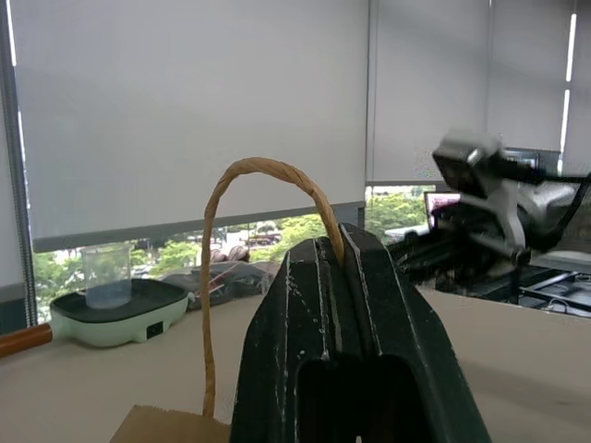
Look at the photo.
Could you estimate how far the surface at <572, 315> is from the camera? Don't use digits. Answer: Twenty-two inches
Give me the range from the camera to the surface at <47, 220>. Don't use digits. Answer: Twenty-eight inches
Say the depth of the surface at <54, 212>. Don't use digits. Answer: Twenty-eight inches
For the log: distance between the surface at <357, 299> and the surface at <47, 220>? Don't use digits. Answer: Thirty-three inches
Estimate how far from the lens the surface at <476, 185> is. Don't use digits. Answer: Ten inches
